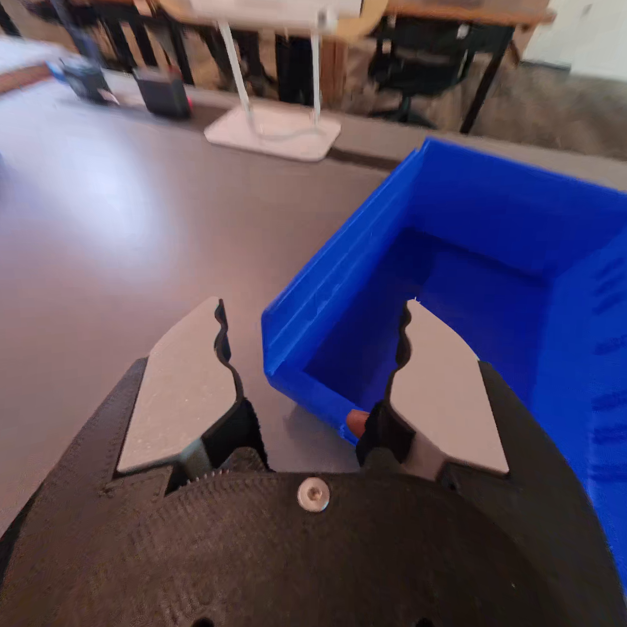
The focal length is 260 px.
Estimate depth: the blue plastic bin at (475,271). Measure in cm. No need to be exact. Write numbers in words.

Thirty-one centimetres

Between the surface at (404,523) and the surface at (506,59), which is nearer the lens?

The surface at (404,523)

Give the range difference of the surface at (578,97) relative to the surface at (5,473). Measure in cm. No need to be exact. Write numbers in words.

Two hundred forty-three centimetres

Tell me if the surface at (472,107) is beyond 70 centimetres from the camera.

Yep

